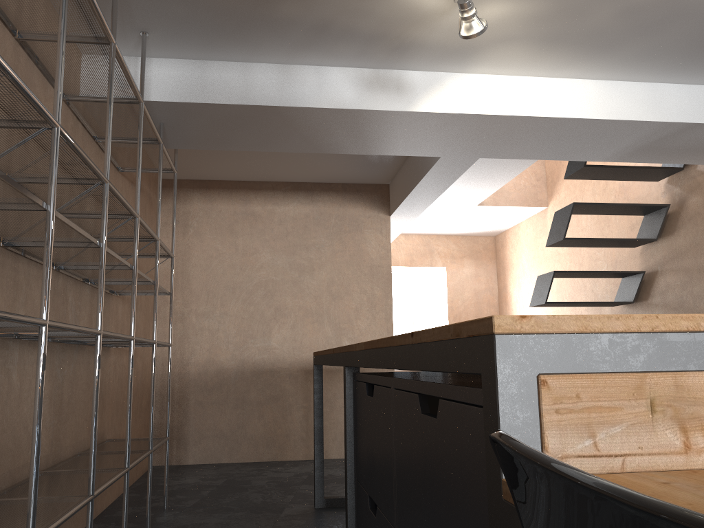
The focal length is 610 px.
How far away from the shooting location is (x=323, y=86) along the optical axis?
3.37 m

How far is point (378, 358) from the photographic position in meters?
1.60

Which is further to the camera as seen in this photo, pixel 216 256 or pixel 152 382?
pixel 216 256

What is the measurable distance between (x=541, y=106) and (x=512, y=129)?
24cm

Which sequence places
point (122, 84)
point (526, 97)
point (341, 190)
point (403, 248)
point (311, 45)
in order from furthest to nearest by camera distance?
point (403, 248) > point (341, 190) > point (526, 97) > point (311, 45) > point (122, 84)

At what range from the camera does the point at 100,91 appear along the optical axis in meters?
2.86

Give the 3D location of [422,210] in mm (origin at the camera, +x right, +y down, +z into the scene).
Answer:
(656, -491, 5679)

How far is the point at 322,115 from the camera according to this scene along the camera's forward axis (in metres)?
3.46

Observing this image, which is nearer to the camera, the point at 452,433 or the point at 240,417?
the point at 452,433

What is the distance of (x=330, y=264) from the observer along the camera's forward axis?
5.76 meters

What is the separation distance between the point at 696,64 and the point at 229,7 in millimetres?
2586

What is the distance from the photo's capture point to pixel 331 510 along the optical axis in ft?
11.8

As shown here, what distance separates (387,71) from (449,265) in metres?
5.23

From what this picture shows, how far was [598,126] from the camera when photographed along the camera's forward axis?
368 centimetres

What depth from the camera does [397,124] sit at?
142 inches

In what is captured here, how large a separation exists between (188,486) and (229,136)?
2.49 metres

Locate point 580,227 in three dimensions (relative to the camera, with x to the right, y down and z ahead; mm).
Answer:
(2348, -365, 6263)

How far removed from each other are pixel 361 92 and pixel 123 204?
1.47 metres

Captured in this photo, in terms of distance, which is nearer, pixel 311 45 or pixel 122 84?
pixel 122 84

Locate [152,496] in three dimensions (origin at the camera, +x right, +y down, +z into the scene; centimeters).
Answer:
(-132, 155, 405)

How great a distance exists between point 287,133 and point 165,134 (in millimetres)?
740

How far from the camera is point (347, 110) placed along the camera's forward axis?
339 centimetres

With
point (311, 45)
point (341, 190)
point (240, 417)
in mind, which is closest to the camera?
point (311, 45)
